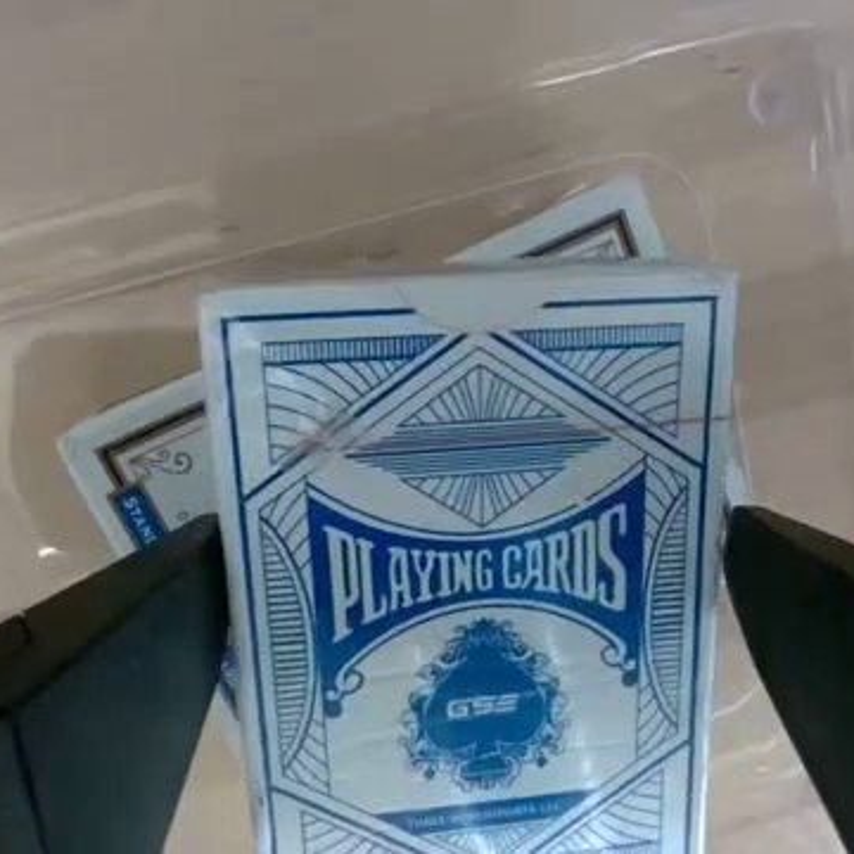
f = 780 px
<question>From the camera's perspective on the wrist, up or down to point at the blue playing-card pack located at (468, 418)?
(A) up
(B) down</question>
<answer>(A)</answer>
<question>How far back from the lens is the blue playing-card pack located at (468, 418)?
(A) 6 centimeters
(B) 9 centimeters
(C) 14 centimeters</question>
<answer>(B)</answer>
